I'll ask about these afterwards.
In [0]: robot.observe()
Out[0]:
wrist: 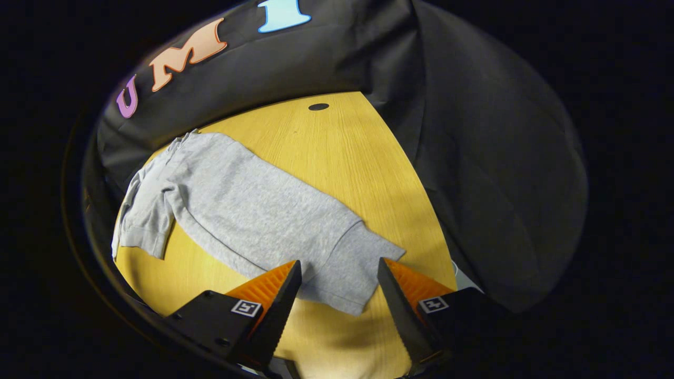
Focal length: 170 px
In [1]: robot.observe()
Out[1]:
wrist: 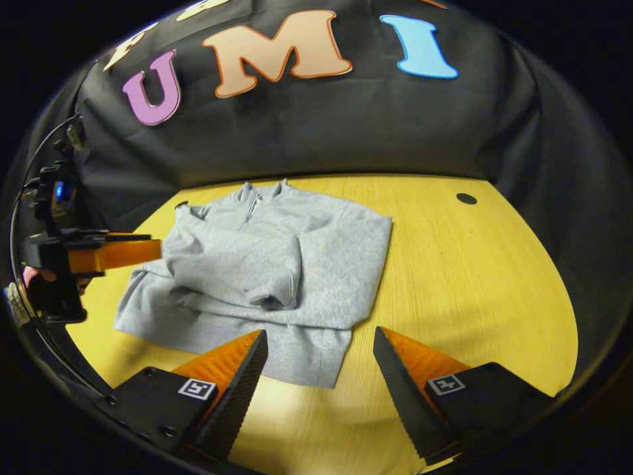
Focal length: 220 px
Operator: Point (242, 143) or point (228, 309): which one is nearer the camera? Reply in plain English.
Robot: point (228, 309)
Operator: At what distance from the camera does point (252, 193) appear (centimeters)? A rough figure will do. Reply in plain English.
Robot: 59 centimetres or so.
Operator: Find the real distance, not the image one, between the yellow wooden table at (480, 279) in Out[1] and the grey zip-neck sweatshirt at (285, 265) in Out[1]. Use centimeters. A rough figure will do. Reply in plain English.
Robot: About 30 centimetres, straight-line.
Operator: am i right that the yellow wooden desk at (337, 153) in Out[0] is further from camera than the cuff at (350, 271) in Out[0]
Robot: Yep
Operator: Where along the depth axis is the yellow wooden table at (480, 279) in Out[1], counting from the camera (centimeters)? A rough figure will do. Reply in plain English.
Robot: Roughly 26 centimetres from the viewpoint.
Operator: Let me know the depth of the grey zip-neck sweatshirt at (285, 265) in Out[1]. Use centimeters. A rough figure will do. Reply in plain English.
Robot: The depth is 28 centimetres.
